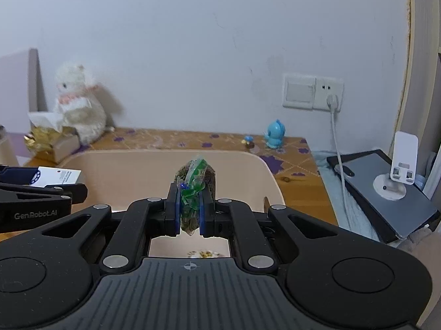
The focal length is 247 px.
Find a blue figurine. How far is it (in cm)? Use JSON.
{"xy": [275, 134], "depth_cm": 58.2}
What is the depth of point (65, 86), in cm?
60.7
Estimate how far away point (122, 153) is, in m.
0.363
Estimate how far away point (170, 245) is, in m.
0.336
